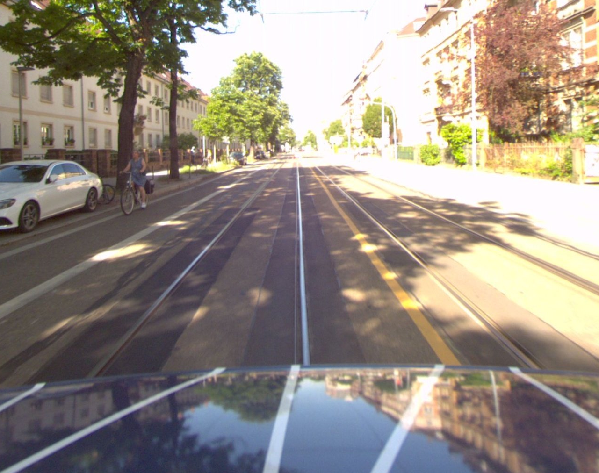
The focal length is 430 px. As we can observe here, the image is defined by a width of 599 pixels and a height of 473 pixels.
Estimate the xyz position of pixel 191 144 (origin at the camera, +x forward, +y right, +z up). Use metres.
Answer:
(48.85, -12.74, 10.85)

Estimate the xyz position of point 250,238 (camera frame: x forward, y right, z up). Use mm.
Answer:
(8178, -927, 1)

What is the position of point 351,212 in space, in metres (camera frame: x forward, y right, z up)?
(10.75, 1.29, 0.63)

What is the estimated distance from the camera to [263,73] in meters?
56.1

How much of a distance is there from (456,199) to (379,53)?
7116cm

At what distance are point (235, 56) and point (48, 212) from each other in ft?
164

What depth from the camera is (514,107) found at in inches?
761

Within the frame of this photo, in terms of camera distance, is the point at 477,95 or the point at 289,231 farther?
the point at 477,95

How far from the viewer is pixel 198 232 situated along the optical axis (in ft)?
29.3

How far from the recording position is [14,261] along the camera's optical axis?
716 cm

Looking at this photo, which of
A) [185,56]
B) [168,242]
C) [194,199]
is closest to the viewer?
[168,242]

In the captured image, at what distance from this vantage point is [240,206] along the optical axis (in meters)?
12.5

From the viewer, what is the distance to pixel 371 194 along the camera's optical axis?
14317 mm

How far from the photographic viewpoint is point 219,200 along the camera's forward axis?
14.2m

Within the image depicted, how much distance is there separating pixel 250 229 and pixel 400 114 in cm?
6455

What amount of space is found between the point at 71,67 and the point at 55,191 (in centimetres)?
655

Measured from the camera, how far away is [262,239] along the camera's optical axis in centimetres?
804

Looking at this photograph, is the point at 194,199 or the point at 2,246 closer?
the point at 2,246

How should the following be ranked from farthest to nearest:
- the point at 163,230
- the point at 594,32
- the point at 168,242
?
the point at 594,32, the point at 163,230, the point at 168,242

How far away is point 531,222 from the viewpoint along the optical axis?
29.2 feet

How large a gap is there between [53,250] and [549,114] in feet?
89.9

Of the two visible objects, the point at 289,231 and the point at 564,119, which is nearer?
the point at 289,231

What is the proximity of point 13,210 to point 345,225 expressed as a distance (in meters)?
6.58
